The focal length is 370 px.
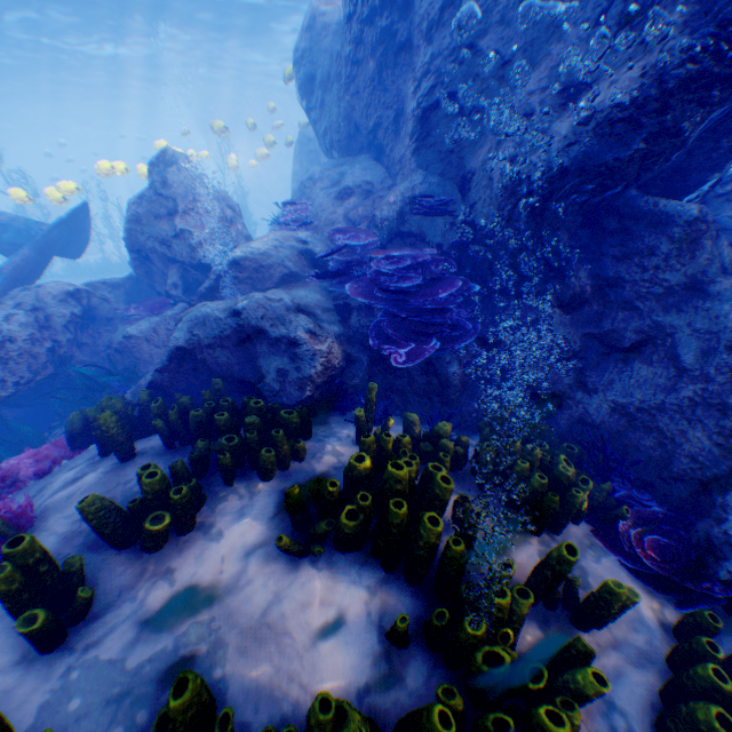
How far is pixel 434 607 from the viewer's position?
2.65 metres

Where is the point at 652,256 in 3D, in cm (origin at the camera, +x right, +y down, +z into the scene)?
(345, -131, 441)

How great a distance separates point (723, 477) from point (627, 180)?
3221mm

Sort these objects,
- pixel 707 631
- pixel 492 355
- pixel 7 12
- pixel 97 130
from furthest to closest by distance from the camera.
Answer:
pixel 97 130, pixel 7 12, pixel 492 355, pixel 707 631

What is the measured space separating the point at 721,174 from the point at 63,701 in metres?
7.73

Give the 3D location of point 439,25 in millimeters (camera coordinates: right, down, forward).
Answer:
(1196, -5516, 5934)

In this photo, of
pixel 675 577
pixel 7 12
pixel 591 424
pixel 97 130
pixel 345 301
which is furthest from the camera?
pixel 97 130

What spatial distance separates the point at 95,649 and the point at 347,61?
10.7 metres

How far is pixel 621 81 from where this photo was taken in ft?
11.5

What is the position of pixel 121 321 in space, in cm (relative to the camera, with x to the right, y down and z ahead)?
(-618, -111, 927)

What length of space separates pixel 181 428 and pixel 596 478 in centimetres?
452

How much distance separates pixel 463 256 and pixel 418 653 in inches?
206

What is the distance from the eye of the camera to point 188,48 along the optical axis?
23.8 m

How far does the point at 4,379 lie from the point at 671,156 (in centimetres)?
1013

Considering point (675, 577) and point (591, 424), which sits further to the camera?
point (591, 424)

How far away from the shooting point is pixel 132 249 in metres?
8.96

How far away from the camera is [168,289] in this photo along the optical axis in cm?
857

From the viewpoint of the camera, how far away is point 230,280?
290 inches

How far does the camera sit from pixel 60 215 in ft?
102

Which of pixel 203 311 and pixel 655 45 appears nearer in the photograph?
pixel 655 45

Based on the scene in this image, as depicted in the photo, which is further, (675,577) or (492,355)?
(492,355)

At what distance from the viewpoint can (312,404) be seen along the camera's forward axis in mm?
5246

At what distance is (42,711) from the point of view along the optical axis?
6.82 feet
